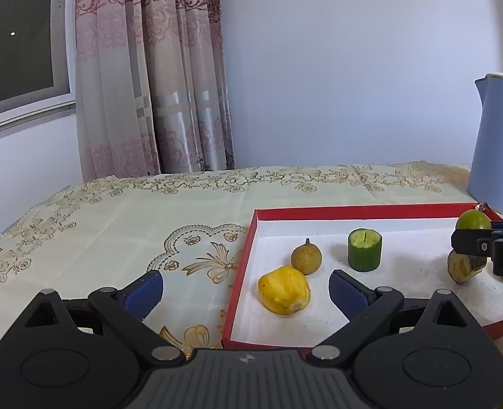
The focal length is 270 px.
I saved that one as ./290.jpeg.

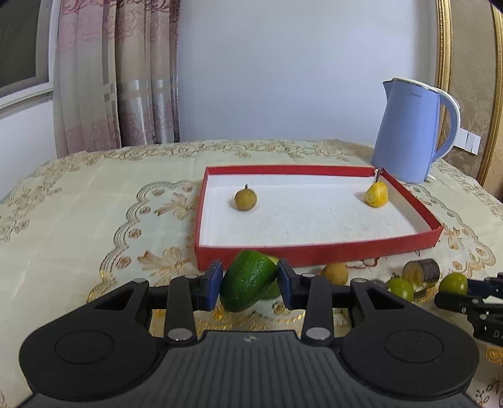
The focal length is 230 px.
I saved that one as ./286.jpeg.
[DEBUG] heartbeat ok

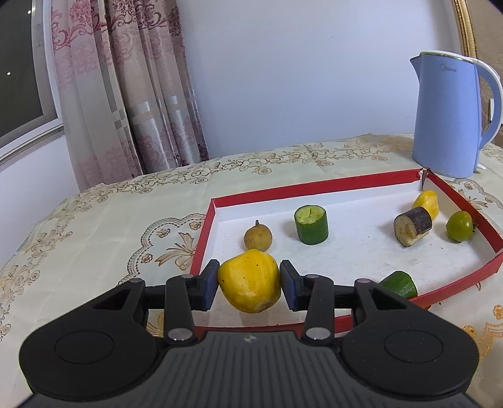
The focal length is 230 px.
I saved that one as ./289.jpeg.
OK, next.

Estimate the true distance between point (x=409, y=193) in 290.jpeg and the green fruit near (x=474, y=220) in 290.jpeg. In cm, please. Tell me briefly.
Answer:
Roughly 27.2 cm in a straight line.
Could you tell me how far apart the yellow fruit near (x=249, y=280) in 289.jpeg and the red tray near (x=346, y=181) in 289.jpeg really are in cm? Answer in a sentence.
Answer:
It's about 22.2 cm.
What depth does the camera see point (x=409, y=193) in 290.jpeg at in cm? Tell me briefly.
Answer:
Somewhere near 41.0 cm.
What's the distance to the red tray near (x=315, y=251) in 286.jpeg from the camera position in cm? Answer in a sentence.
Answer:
Its depth is about 22.1 cm.
